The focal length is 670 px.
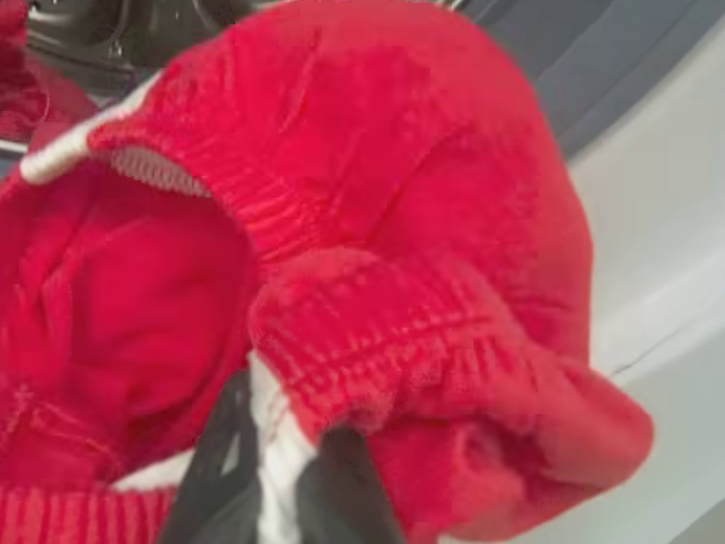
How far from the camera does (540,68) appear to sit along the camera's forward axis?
0.156 meters

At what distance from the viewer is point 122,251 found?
0.488 ft

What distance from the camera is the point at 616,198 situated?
18.8cm

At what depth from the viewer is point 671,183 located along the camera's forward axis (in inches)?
7.35

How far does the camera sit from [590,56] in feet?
0.501

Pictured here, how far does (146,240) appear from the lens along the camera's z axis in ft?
0.484

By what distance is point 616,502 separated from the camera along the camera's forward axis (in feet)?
0.965

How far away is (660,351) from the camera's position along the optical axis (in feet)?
0.697

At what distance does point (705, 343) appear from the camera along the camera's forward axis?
0.212 m
